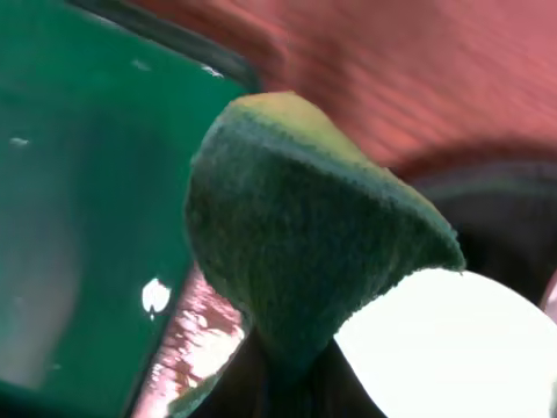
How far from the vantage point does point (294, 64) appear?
233mm

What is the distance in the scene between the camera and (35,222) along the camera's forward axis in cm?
23.6

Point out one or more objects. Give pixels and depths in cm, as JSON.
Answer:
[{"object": "green sponge", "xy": [298, 221], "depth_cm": 7.7}, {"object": "dark-green rectangular tray", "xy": [21, 209], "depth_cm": 23.4}]

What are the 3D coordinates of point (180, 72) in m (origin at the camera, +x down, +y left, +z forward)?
(-0.082, 0.059, 0.227)

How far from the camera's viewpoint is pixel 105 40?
22.2 cm

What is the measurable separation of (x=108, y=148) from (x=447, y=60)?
22.0 cm

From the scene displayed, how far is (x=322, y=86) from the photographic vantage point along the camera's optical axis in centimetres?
23.6

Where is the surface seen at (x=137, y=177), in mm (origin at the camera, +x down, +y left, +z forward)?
(-20, 87, 235)

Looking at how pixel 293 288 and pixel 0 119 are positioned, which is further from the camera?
pixel 0 119

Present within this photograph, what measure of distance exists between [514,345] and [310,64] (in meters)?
0.212

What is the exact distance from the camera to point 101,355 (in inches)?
9.86

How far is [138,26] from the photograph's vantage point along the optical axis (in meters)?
0.223

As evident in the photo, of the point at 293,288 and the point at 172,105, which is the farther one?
the point at 172,105

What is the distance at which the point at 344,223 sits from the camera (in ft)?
0.251

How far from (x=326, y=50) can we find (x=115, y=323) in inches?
8.70

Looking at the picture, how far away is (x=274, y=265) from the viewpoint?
78 millimetres

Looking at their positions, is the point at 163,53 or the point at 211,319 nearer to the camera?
the point at 163,53

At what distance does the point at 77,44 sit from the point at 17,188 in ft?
0.308
